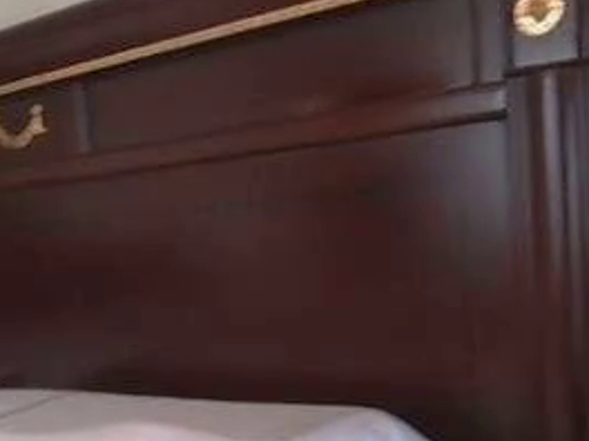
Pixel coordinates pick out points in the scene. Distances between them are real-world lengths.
Euclidean the point at <442, 52>–the point at <326, 25>: 144 millimeters
the point at <199, 261> z distance from camera: 1101 millimeters
the point at <563, 415>–the point at <103, 108> distance: 711 millimeters
the point at <18, 310> depth (from camera): 1318 millimeters
